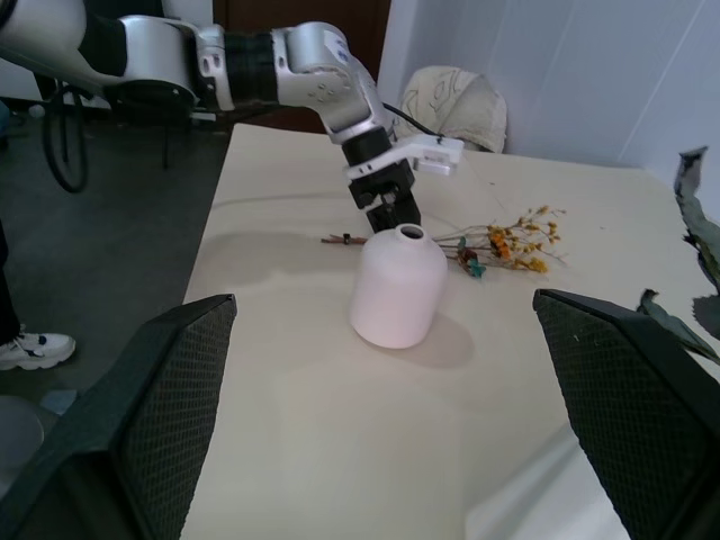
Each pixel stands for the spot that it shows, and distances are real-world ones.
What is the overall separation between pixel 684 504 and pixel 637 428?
0.011m

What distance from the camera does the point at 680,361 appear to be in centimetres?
6.7

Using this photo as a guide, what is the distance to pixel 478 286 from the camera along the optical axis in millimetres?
461

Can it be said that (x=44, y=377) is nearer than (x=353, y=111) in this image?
No

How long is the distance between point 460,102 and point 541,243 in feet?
2.811

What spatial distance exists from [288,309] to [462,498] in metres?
0.204

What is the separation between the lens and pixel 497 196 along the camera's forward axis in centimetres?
64.0

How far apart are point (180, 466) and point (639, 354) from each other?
75 millimetres

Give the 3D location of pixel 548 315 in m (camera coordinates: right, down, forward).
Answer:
(0.043, 0.011, 0.098)

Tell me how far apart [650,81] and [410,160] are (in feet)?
2.284

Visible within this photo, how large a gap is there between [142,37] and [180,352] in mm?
340

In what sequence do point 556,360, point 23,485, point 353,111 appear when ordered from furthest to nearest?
point 353,111 → point 556,360 → point 23,485

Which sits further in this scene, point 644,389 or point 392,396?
point 392,396

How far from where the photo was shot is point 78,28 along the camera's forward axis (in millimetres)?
289

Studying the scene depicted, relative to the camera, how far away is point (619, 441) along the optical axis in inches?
2.88

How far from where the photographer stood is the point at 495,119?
1.240 meters

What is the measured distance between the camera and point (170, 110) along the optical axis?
355 millimetres

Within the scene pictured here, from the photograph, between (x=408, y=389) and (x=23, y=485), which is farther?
(x=408, y=389)

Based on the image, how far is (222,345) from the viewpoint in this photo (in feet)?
0.297

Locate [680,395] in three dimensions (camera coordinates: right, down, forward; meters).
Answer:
(0.046, 0.018, 0.061)

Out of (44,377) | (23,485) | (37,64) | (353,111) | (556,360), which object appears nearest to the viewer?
(23,485)

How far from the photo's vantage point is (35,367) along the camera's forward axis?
1059mm

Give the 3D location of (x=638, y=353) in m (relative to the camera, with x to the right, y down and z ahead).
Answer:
(0.045, 0.014, 0.069)
